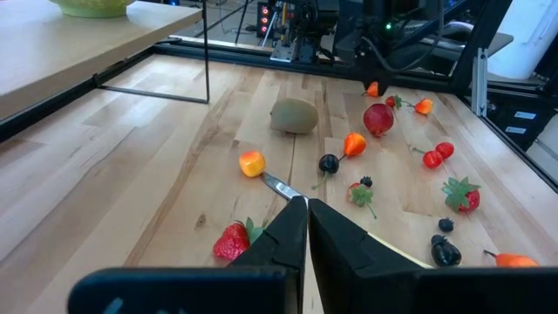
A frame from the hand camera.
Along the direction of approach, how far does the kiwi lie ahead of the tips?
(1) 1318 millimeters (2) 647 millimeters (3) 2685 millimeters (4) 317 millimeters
4
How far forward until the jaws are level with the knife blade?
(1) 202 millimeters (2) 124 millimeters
1
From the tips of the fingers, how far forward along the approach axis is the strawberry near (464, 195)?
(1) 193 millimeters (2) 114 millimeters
1
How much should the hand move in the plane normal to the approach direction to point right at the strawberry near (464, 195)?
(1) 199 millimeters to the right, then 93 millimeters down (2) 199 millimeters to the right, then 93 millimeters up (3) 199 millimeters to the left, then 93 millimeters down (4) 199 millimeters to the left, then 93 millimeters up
1
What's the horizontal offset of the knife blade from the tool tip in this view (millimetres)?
12 millimeters to the left
